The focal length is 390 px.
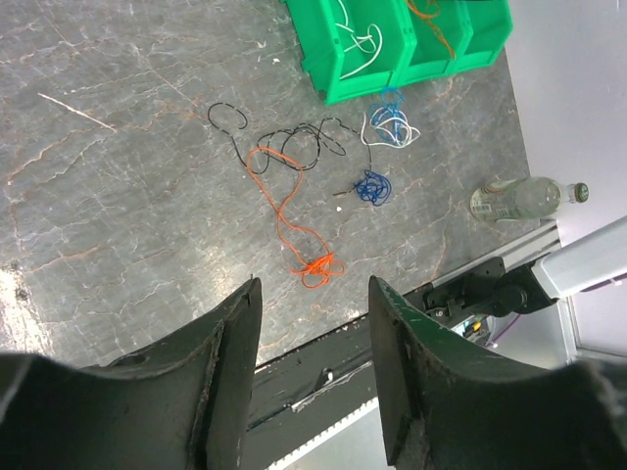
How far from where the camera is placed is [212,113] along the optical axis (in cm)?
43.4

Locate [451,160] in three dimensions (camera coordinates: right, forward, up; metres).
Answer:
(0.218, 0.636, 0.126)

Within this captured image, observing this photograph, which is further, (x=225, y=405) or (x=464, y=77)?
(x=464, y=77)

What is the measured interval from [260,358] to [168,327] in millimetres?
113

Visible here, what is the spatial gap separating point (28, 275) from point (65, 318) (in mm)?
50

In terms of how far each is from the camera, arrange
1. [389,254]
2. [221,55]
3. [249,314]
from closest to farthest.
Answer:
[249,314]
[221,55]
[389,254]

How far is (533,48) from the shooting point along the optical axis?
0.72 m

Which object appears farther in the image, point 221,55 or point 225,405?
point 221,55

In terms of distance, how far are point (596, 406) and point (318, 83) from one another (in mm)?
503

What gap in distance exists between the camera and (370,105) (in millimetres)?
552

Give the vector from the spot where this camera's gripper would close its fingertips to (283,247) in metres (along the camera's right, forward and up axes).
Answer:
(-0.042, 0.324, 0.006)

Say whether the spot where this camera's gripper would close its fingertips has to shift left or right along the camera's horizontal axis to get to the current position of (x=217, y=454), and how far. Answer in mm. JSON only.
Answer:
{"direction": "left", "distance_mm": 20}

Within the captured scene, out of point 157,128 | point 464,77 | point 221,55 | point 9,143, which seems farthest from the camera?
point 464,77

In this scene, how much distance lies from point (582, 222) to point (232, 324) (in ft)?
2.78

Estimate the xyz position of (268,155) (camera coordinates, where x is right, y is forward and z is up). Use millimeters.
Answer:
(-62, 467, 98)

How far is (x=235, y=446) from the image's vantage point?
0.10 metres

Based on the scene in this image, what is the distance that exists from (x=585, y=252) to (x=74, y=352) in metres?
0.56

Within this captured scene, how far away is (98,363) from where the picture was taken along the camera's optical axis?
1.204 feet

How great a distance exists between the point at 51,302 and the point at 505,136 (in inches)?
29.11

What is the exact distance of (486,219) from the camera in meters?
0.65

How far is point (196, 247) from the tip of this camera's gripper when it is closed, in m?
0.30

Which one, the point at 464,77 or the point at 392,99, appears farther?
the point at 464,77

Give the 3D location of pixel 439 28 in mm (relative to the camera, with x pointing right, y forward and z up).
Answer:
(178, 567, 308)

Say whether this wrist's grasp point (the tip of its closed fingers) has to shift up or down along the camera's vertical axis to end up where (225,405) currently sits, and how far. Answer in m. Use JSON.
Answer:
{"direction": "down", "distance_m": 0.021}

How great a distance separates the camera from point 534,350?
736mm

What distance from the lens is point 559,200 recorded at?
0.55 m

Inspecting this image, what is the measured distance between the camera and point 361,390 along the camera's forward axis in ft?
1.71
